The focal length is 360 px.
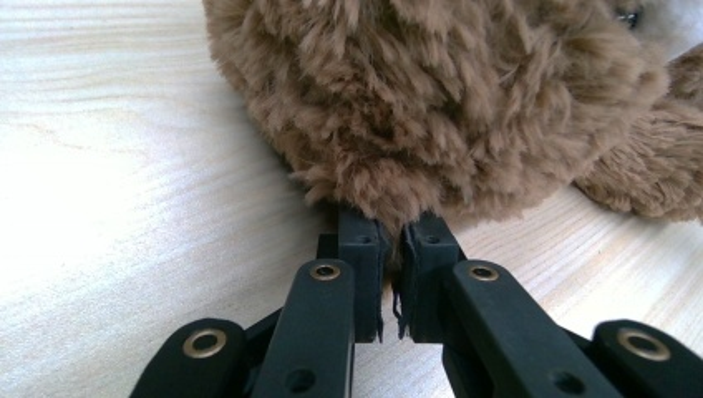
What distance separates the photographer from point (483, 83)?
0.261 ft

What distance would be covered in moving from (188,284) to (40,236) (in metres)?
0.039

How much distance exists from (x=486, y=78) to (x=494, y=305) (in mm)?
48

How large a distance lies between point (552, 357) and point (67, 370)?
0.328ft

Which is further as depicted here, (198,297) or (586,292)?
(586,292)

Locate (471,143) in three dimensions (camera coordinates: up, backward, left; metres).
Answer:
(0.014, -0.087, -0.029)

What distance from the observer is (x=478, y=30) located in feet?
0.246

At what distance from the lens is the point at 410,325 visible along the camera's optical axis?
0.086 meters

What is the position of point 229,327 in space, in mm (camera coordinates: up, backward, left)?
(-22, -62, 21)

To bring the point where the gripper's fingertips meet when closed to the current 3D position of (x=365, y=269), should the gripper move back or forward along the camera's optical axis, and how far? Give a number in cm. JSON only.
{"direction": "back", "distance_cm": 3.1}

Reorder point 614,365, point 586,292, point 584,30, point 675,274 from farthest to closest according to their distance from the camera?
point 675,274, point 586,292, point 584,30, point 614,365

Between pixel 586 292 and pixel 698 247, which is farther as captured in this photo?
pixel 698 247

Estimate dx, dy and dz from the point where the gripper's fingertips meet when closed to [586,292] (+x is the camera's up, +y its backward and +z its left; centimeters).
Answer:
(-3.1, -3.2, -8.6)

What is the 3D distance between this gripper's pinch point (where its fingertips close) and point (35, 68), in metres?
0.125

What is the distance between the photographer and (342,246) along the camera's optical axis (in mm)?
81

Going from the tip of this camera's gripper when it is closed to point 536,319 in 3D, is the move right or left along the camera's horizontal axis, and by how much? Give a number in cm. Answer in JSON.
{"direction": "right", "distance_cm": 2.1}

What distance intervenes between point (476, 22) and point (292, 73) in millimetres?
42

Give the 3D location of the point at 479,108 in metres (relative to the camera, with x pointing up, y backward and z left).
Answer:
(0.020, -0.081, -0.029)

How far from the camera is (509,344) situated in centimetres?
5.4

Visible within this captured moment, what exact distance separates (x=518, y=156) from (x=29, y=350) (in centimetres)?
12.2

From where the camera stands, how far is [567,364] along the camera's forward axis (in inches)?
1.97

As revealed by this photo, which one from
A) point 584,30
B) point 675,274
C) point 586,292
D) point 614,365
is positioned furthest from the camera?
point 675,274

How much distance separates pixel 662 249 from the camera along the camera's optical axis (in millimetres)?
177

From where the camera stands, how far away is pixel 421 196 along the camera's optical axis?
92 mm

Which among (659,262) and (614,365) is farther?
(659,262)

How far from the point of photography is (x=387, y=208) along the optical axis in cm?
9.2

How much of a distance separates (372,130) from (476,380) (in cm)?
5.6
